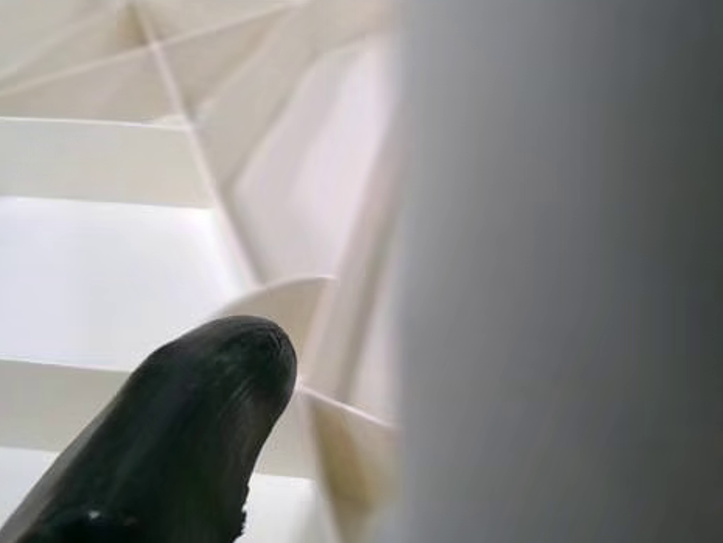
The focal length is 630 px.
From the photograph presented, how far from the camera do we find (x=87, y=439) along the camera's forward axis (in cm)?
7.8

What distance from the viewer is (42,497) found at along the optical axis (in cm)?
7.2

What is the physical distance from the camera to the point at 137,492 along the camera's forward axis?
0.199 ft

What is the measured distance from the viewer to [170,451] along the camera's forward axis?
6.1 centimetres

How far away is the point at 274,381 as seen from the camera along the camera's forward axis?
86 millimetres

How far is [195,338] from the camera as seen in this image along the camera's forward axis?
91 mm

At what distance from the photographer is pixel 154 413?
72 mm

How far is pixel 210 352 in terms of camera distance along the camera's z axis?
85 mm

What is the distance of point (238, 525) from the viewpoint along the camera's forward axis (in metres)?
0.085
